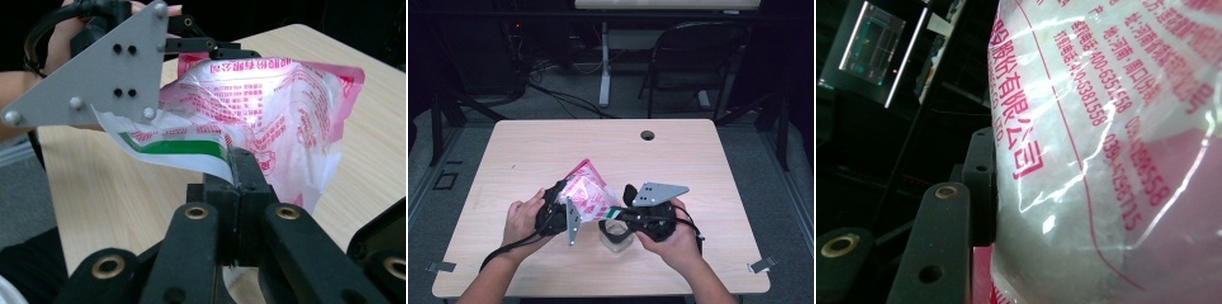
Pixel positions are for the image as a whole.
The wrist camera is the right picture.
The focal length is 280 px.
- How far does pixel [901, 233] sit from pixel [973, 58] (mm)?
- Roughly 1661 mm
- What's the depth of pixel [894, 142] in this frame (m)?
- Roughly 1.714 m
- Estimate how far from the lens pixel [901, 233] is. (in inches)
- Roughly 2.6 in
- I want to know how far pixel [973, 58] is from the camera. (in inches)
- Roughly 63.4 in
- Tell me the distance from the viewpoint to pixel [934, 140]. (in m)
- Roughly 1.740 m
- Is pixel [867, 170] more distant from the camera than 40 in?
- Yes
